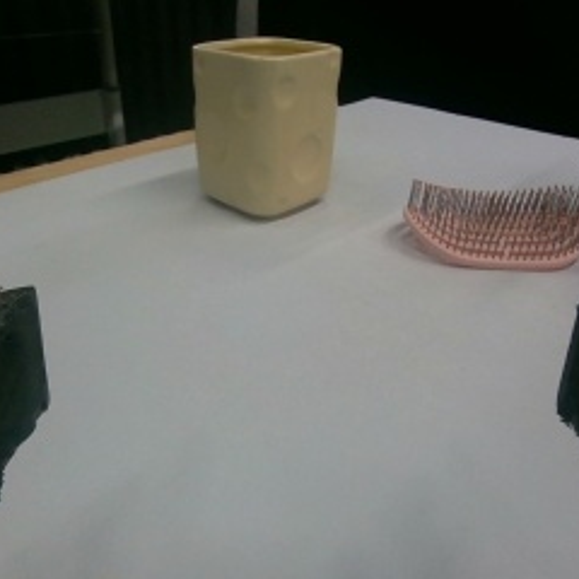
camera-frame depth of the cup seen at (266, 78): 32.0 cm.
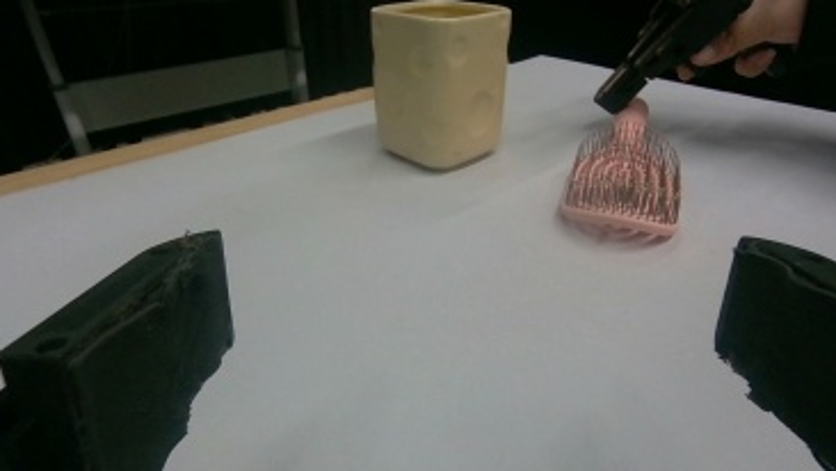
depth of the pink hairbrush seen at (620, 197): 30.1 cm.
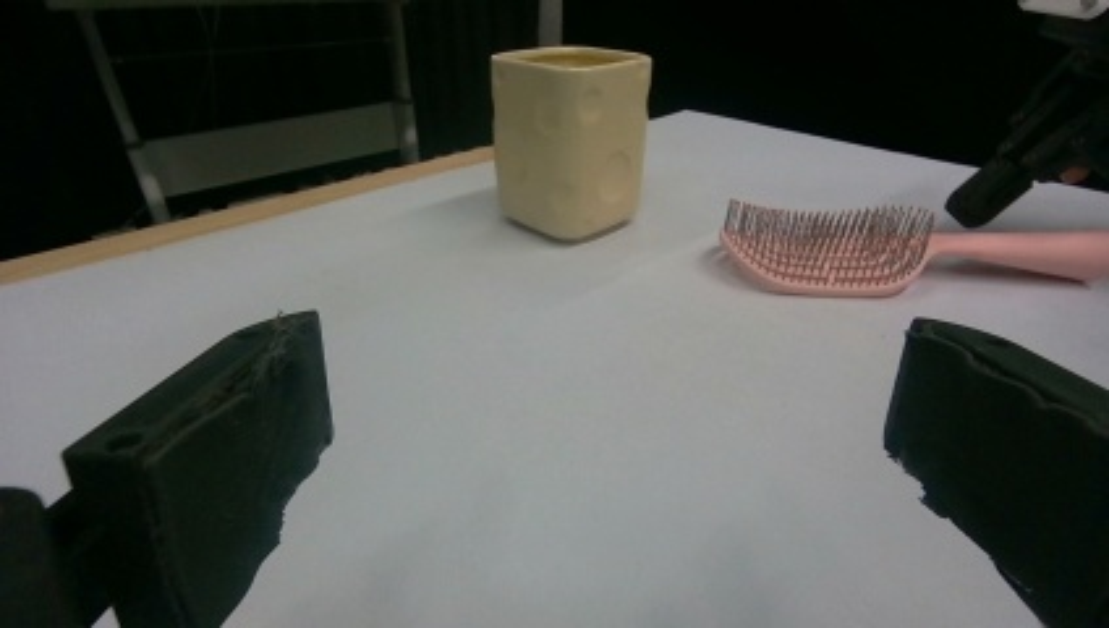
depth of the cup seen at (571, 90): 32.1 cm.
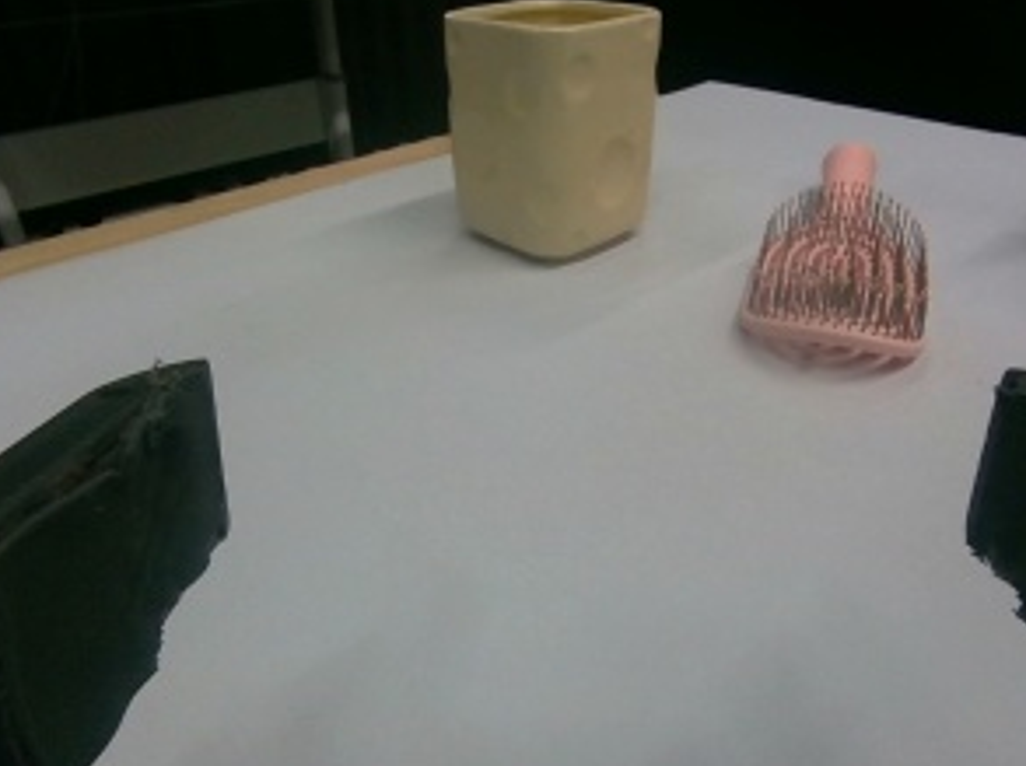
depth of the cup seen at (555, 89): 32.6 cm.
